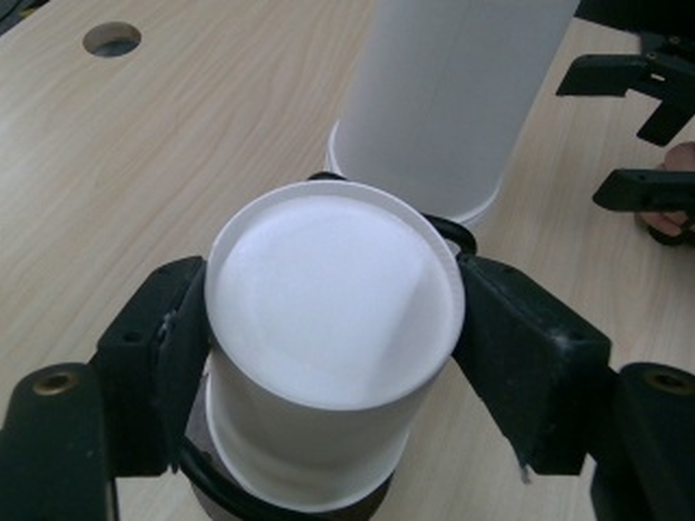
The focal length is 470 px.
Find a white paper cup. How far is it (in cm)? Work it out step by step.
Position in the image: (335, 285)
Endpoints: (218, 346), (452, 346)
Size in pixels = 452 - 218 = 234 px
Real size: about 4.3 cm
Distance = focal length * real size / size in pixels = 470 * 4.3 / 234 = 8.6 cm
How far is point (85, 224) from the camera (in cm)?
31.0
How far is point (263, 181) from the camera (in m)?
0.334
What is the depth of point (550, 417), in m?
0.070
